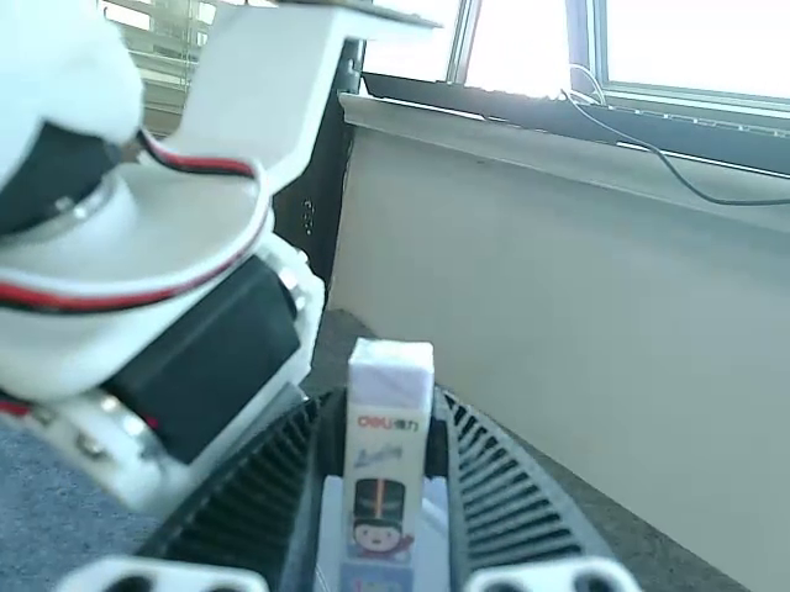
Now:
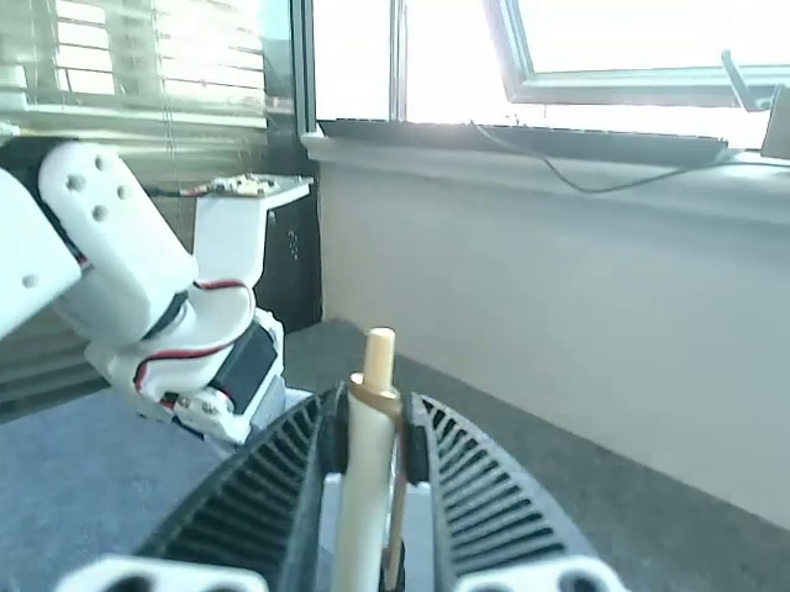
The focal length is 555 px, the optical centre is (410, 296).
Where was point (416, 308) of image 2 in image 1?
[442, 316]
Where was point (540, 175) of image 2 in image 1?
[647, 174]
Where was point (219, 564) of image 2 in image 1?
on the gripper
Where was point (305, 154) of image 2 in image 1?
[341, 115]
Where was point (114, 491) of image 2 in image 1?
[22, 485]
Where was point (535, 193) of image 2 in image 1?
[627, 197]
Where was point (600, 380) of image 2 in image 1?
[669, 446]
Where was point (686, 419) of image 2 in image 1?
[781, 519]
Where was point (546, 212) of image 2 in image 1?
[637, 224]
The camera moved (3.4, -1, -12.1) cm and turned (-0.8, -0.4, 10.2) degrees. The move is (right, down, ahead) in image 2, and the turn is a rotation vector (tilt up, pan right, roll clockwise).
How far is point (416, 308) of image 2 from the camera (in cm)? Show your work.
In image 1: (442, 316)
Lens distortion: small
With the camera's turn undone = (442, 316) rotated by (0.8, 0.4, -10.2) degrees = (448, 302)
Disparity in x = 448 - 416 = 32 px
Pixels from centre = 448 - 410 = 38 px
Depth = (focal length · move right - pixels from centre · move ahead) / disparity = (555 · 3.4 - 38 · (-12.1)) / 32 = (1887 - (-459.8)) / 32 = 2346.8 / 32 = 73.3 cm
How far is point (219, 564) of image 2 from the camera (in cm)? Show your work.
In image 1: it moves with the camera, so can't triangulate
Depth ≈ 7.8 cm
